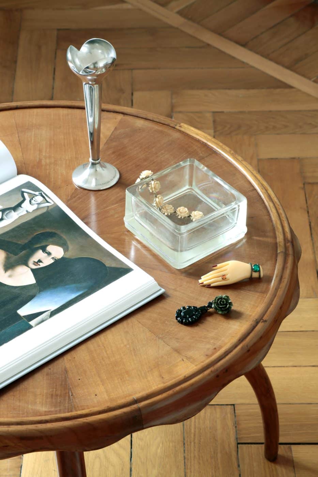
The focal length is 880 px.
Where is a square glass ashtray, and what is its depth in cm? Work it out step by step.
Position in the image: (185, 230)
Opposite edges: (124, 214), (246, 213)
Size in the image = √((246 - 124)² + (214 - 213)²) = 122 px
Actual size ≈ 14.8 cm
Depth = focal length × actual size / size in the image = 880 × 14.8 / 122 = 106.8 cm
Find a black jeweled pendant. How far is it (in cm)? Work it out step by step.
Position in the image: (199, 311)
Opposite edges: (176, 318), (231, 301)
Size in the image = √((231 - 176)² + (318 - 301)²) = 58 px
Actual size ≈ 6.5 cm
Depth = focal length × actual size / size in the image = 880 × 6.5 / 58 = 98.6 cm
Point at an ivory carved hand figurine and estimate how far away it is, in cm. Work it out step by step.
Position in the image: (230, 273)
Opposite edges: (198, 280), (261, 267)
Size in the image = √((261 - 198)² + (280 - 267)²) = 64 px
Actual size ≈ 7.4 cm
Depth = focal length × actual size / size in the image = 880 × 7.4 / 64 = 101.8 cm
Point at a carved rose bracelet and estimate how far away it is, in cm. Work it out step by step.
Position in the image: (161, 200)
Opposite edges: (138, 177), (194, 221)
Size in the image = √((194 - 138)² + (221 - 177)²) = 71 px
Actual size ≈ 8.9 cm
Depth = focal length × actual size / size in the image = 880 × 8.9 / 71 = 110.3 cm
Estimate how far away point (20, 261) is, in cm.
104.2
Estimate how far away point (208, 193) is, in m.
1.121
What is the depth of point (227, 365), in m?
0.953
